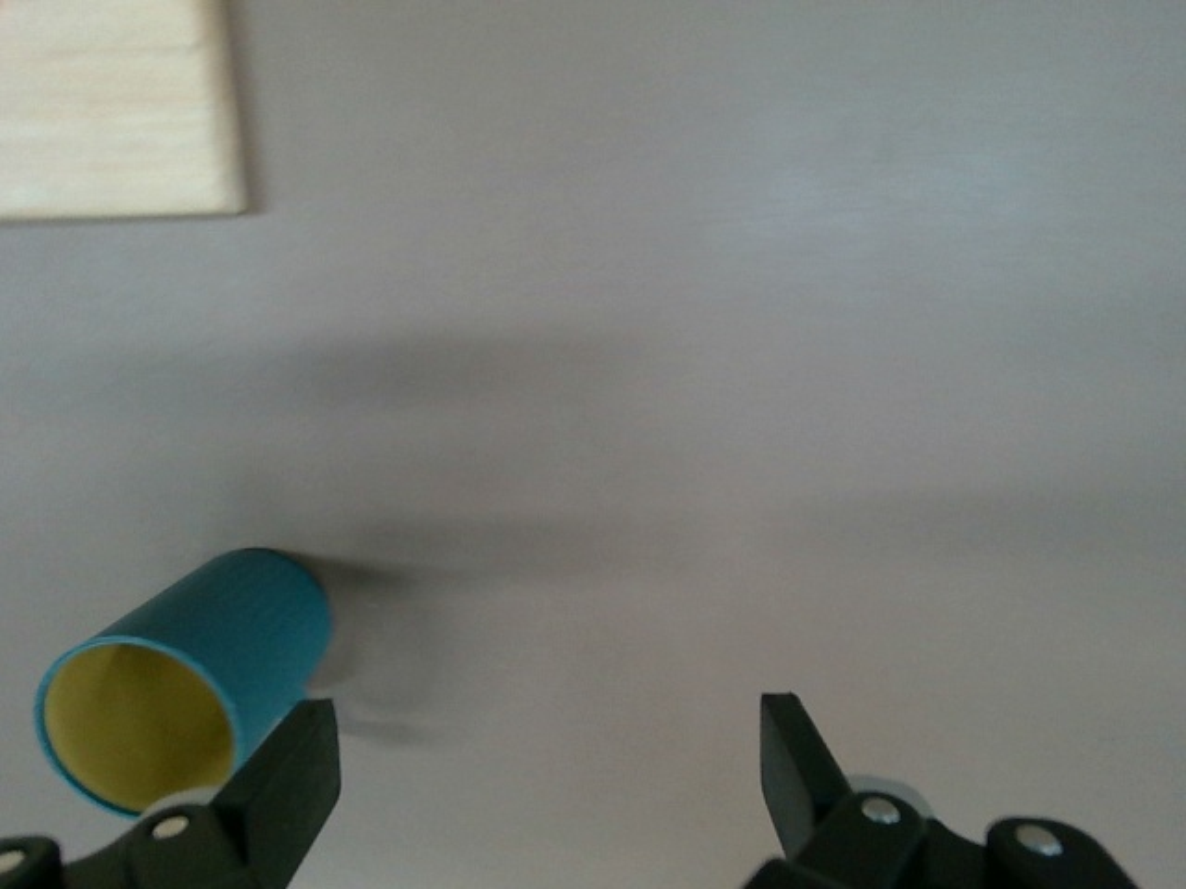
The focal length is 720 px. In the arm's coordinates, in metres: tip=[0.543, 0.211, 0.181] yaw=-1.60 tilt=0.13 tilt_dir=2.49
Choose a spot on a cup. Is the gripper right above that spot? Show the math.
Cup: at (175, 695)
Spot straight below the gripper: (598, 490)
Gap right in the image ≈ -0.187 m
Gap up in the image ≈ -0.080 m
Image right, in the arm's axes = (cos(yaw), sin(yaw)) = (cos(-1.60), sin(-1.60)) = (-0.029, -1.000)
Image up, in the arm's axes = (-sin(yaw), cos(yaw)) = (1.000, -0.029)
Move = gap right × image right + gap up × image up = -0.187 × (-0.029, -1.000) + (-0.080) × (1.000, -0.029) = (-0.075, 0.189) m
Goal = tip + move = (0.543, 0.211) + (-0.075, 0.189) = (0.468, 0.400) m
Length of the move = √((-0.075)² + 0.189²) = 0.203 m
Lined up (within 0.02 m)? 0.203 ≥ 0.02, so no
